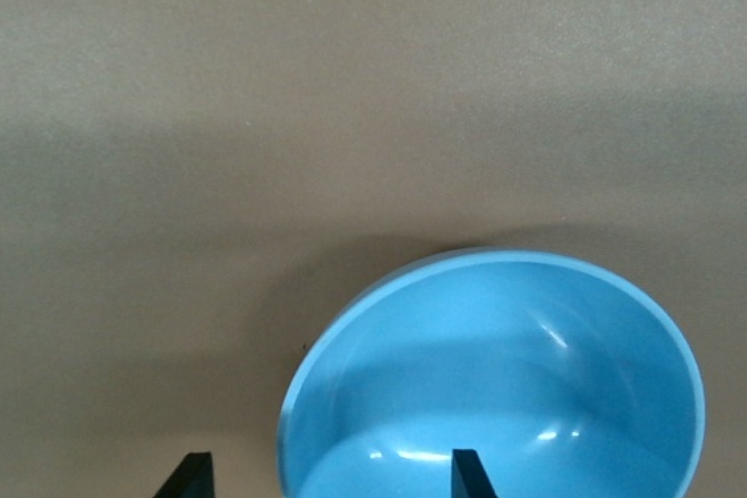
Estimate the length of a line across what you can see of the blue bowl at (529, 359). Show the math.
Real span ≈ 12.8 cm
Edges: (278, 457), (693, 360)
Span in pixels = √((693 - 278)² + (457 - 360)²) = 426 px
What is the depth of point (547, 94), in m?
0.178
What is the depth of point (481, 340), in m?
0.195
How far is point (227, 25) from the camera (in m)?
0.168
